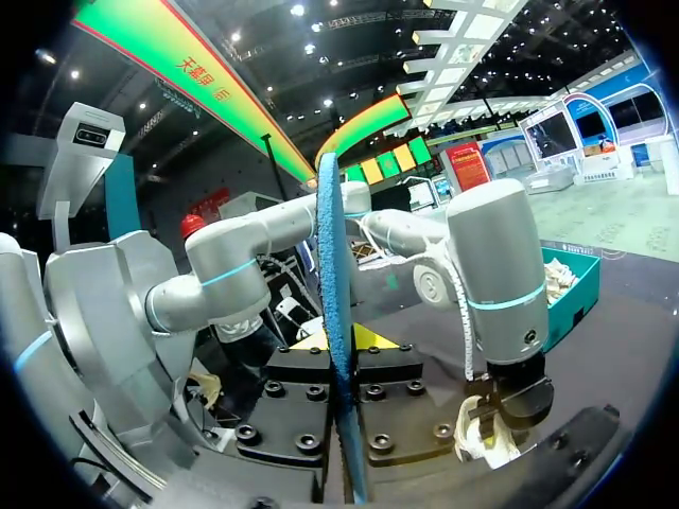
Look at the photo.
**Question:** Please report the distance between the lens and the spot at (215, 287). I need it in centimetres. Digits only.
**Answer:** 33.7

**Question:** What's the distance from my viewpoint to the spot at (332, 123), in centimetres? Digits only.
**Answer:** 737.5

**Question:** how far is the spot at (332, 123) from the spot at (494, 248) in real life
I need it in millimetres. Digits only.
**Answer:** 8464

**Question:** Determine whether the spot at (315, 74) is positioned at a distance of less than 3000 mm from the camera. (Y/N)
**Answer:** N.

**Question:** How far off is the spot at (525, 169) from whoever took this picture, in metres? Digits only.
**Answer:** 5.534

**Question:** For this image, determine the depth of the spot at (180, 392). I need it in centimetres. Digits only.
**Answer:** 38.8

